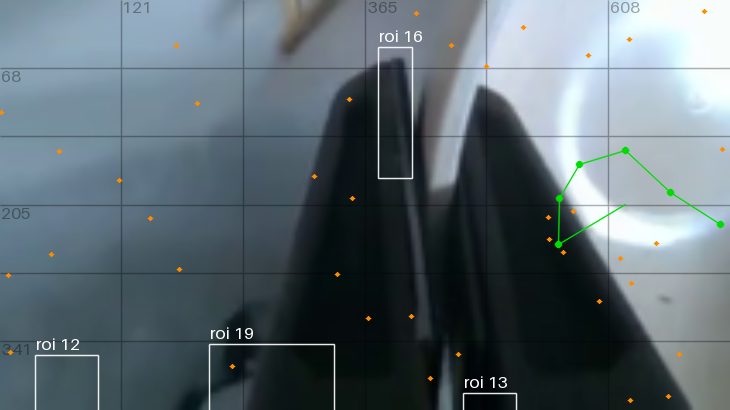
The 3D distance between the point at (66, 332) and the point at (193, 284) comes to 128mm.
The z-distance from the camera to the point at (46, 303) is 868mm.
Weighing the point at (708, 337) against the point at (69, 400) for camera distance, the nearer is the point at (708, 337).
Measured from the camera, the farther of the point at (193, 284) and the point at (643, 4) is the point at (193, 284).
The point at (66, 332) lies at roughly 876mm from the camera.
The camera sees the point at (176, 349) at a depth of 915mm.
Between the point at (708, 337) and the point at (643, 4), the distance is 69mm.
